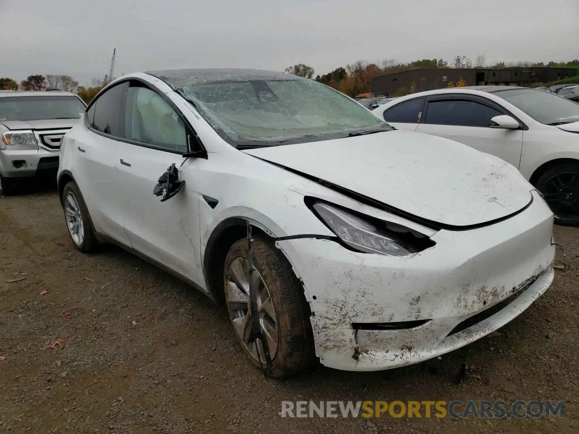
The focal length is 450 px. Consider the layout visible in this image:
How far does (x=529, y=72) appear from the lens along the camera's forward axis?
63.5m

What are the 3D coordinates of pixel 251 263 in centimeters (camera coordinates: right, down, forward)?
(-19, 24, 230)

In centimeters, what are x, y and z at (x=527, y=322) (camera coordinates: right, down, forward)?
(147, 65, 280)

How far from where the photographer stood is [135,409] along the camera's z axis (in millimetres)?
2303

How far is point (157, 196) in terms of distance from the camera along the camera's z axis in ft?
9.65

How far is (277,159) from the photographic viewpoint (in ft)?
7.91

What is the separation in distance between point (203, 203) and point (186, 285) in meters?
1.32

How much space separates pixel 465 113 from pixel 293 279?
422 cm

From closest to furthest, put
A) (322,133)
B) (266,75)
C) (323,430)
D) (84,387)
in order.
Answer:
(323,430) < (84,387) < (322,133) < (266,75)

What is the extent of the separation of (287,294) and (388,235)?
54 cm

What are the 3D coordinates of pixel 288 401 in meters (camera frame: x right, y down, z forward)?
(0.00, 0.93, 2.28)

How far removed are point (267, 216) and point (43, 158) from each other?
684cm

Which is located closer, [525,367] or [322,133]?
[525,367]

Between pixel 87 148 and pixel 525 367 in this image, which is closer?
pixel 525 367

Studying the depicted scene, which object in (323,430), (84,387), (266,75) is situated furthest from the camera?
(266,75)

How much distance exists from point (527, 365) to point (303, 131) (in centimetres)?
186

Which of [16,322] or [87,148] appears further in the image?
[87,148]

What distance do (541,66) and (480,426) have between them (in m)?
90.2

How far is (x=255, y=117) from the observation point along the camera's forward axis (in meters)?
2.99

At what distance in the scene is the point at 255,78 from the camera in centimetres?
347

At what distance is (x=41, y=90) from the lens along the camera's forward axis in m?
9.77

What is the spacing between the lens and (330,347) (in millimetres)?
2053

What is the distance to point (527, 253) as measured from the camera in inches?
89.0
